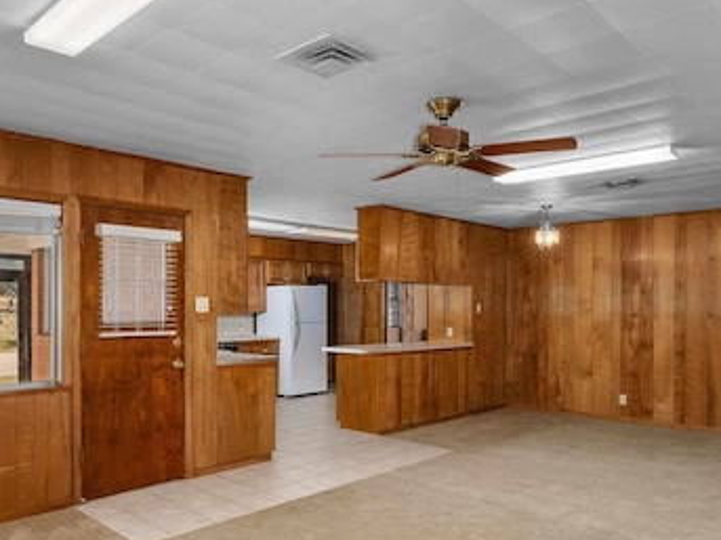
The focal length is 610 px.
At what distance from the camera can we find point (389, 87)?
3.26 metres

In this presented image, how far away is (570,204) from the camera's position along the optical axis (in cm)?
678

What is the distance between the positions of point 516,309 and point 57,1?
24.2 ft

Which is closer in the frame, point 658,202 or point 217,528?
point 217,528

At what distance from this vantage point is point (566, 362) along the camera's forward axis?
8159mm

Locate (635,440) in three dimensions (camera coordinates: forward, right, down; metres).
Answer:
(6.51, 2.82, 1.79)

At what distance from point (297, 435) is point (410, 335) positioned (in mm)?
2300

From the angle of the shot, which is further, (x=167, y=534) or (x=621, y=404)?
(x=621, y=404)

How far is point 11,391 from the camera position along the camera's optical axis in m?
3.68

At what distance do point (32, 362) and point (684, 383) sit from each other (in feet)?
22.4

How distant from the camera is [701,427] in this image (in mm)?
7119

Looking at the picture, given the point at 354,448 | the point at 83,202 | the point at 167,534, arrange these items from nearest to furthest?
the point at 167,534 < the point at 83,202 < the point at 354,448

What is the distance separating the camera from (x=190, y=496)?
164 inches

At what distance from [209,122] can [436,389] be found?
4.64m

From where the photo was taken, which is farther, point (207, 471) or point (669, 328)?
point (669, 328)

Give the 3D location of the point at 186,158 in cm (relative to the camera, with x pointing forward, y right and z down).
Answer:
(455, -132, -82)

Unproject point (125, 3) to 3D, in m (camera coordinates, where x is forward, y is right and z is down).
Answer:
(2.16, -0.84, -0.93)

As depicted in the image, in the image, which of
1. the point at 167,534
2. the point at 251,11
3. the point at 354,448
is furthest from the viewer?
the point at 354,448

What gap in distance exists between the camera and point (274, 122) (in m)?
3.78

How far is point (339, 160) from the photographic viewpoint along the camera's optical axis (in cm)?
475

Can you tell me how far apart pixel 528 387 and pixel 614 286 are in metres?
1.73

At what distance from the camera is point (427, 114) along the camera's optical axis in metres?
3.72

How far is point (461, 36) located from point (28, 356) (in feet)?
11.1
